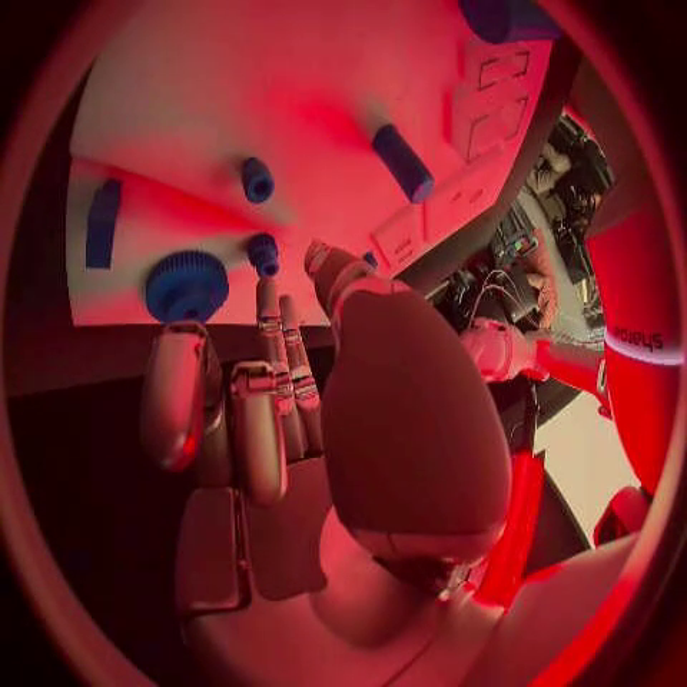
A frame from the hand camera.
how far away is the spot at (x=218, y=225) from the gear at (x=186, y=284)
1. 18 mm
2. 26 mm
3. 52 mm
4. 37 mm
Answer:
4. 37 mm
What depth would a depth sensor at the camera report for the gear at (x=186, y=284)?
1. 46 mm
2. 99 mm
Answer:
2. 99 mm
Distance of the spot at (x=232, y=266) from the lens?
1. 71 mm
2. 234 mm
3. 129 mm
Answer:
3. 129 mm
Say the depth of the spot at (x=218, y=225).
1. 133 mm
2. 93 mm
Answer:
2. 93 mm
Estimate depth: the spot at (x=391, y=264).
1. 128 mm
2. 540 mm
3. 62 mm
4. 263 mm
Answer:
4. 263 mm
